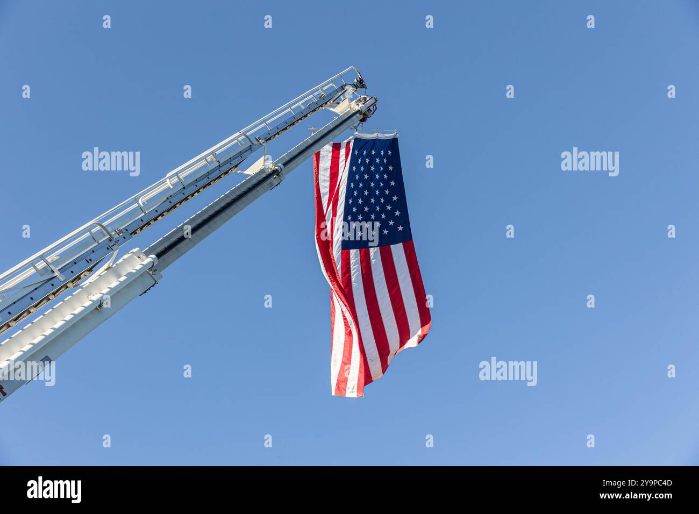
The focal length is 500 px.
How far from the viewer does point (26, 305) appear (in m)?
8.98

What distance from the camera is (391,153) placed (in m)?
24.4

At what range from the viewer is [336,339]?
932 inches

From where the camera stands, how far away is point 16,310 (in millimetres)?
8836

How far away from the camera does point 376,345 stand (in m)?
22.9

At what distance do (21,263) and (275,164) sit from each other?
6790 millimetres

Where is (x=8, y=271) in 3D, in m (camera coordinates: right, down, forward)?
(-6.27, 0.27, 9.20)

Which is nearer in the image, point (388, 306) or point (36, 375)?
point (36, 375)

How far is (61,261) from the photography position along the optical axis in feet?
31.8

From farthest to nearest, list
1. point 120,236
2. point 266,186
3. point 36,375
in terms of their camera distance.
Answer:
1. point 266,186
2. point 120,236
3. point 36,375

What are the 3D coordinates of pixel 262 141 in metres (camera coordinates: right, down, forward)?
(-2.49, -3.31, 14.34)

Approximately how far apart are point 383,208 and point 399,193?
1267 millimetres

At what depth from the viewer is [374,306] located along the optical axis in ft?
76.0

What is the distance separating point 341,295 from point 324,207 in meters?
4.40

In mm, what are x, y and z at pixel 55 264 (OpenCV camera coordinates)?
(-5676, 150, 9625)

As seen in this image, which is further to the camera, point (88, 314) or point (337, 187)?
point (337, 187)

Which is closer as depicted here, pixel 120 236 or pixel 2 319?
pixel 2 319

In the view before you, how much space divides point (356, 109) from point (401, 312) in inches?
381

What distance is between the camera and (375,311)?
23156 mm

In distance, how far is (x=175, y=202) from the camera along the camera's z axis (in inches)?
462

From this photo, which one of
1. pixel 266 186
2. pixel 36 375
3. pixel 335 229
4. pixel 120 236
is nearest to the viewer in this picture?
pixel 36 375

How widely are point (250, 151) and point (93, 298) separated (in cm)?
612

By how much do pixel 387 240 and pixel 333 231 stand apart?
107 inches
